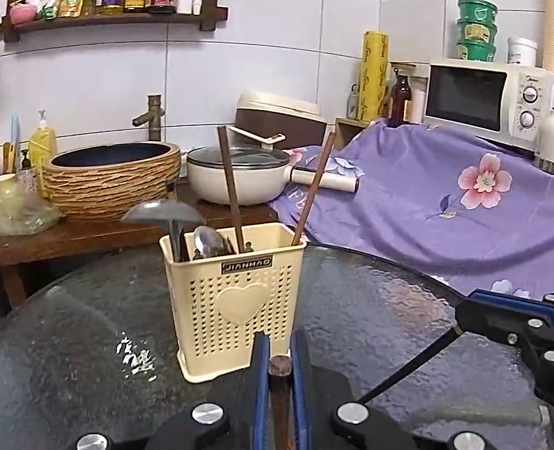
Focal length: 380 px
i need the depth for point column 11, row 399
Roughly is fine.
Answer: 13 inches
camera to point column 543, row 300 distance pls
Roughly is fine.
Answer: 6 inches
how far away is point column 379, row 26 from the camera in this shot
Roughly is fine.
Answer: 57 inches
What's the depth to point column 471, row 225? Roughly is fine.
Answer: 35 inches
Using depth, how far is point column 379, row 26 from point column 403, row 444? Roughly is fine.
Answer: 68 inches
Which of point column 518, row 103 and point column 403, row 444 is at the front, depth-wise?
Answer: point column 403, row 444
